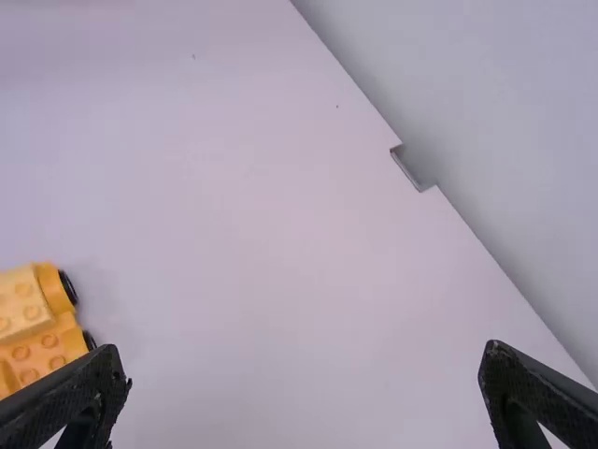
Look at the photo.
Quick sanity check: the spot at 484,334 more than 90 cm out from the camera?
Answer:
No
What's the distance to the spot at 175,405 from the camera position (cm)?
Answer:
26.0 cm
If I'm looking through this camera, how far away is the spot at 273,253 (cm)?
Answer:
33.6 cm
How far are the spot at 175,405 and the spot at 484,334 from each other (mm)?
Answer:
302 mm
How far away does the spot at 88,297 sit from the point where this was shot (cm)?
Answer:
27.2 cm
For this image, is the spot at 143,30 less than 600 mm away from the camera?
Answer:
Yes
